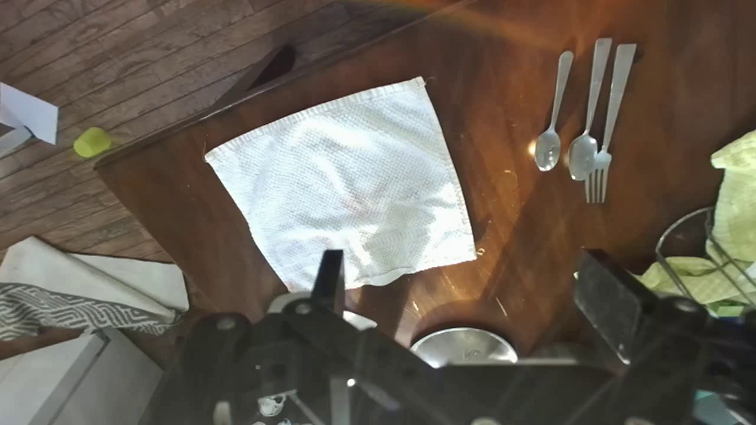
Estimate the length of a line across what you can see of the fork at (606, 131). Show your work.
True size ≈ 19.4 cm
Edge pixels: (592, 202), (624, 44)
Size in pixels = √((624 - 592)² + (202 - 44)²) = 161 px
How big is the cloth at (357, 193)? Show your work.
True size ≈ 29.0 cm
Edge pixels: (250, 227), (452, 164)
Size in pixels = √((452 - 250)² + (227 - 164)²) = 212 px
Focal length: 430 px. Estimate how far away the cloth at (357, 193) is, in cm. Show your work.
Distance from the camera = focal length × true size / size in pixels = 430 × 29.0 / 212 = 58.8 cm
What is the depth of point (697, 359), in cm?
8.8
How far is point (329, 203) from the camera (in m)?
0.575
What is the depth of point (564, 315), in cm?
67.5
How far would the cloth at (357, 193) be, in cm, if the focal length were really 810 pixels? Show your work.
Distance from the camera = focal length × true size / size in pixels = 810 × 29.0 / 212 = 110.8 cm
